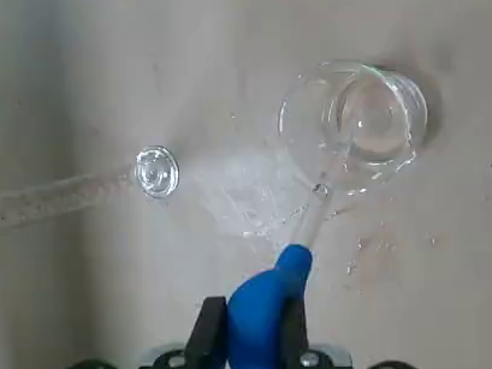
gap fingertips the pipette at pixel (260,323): 0.02 meters.
